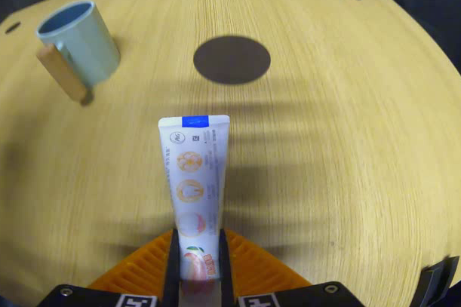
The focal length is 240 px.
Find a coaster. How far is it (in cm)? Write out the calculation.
Position in the image: (232, 59)
Edge pixels: (193, 60), (270, 60)
Size in the image = 270 - 193 = 77 px
Actual size: about 8.9 cm
Distance = focal length * actual size / size in the image = 240 * 8.9 / 77 = 27.7 cm
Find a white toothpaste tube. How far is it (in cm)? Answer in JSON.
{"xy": [194, 167], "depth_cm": 11.1}
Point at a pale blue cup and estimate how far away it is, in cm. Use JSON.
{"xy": [79, 42], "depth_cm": 21.4}
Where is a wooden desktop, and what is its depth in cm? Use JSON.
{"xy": [352, 151], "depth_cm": 18.6}
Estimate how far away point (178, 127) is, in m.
0.108
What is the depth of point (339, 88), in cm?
22.6
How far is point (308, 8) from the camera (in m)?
0.320
